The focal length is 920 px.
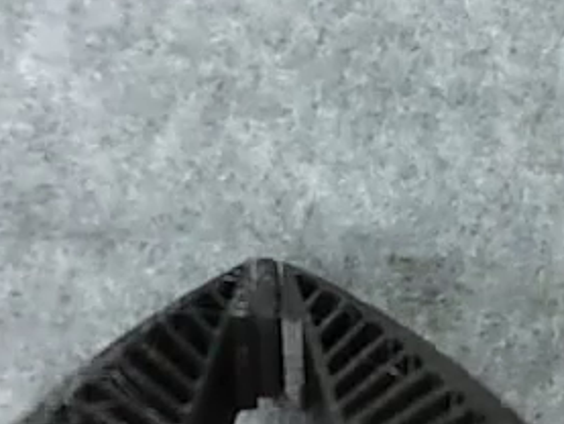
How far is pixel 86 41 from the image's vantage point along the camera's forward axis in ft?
0.519

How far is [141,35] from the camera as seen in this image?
158 mm

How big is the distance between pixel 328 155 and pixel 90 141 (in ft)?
0.133

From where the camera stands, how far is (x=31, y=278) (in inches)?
6.26

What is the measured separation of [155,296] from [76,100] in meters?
0.036

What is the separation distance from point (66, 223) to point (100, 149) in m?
0.014

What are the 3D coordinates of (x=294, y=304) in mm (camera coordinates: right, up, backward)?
(2, -12, -124)

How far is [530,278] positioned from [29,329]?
0.085 metres

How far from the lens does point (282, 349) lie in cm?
12.2

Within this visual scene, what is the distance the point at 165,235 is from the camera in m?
0.158

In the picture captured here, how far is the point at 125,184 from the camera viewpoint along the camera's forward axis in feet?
0.520

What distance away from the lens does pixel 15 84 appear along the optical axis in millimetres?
159

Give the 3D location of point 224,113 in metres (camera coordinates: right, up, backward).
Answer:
(-0.010, 0.017, -0.158)

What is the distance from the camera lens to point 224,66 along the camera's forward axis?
15.8 cm

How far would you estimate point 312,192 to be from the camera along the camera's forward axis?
157 mm

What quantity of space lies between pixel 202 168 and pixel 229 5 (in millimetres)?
28

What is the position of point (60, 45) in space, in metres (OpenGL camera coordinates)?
(-0.038, 0.028, -0.158)
